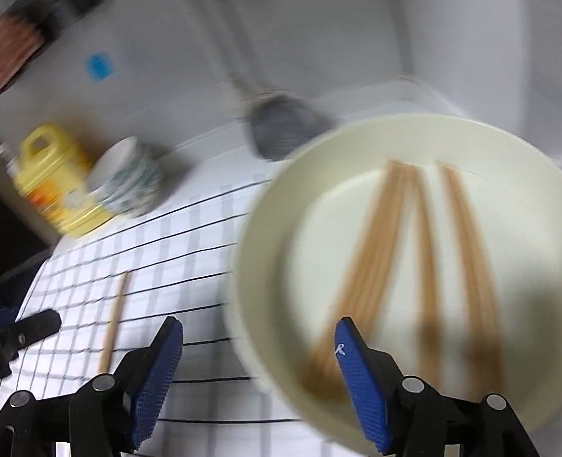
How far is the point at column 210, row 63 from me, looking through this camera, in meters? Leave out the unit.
0.395

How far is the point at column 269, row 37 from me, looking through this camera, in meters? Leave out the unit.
0.377

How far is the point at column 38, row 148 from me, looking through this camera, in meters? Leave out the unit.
0.386

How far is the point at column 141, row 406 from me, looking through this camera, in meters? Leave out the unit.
0.066

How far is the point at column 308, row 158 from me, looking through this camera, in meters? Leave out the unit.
0.285

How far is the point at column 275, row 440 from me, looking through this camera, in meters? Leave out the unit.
0.189

